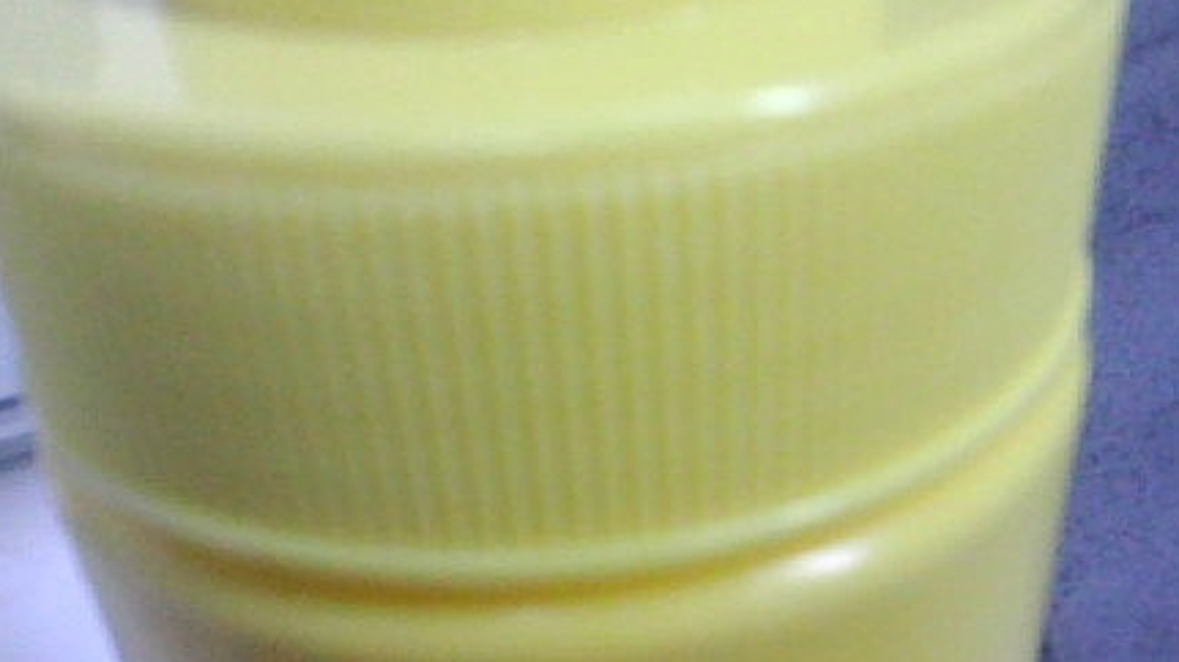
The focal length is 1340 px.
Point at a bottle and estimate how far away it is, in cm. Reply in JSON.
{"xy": [551, 307], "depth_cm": 5.6}
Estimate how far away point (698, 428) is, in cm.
6.0
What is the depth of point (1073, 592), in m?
0.325
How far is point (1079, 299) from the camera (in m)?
0.082
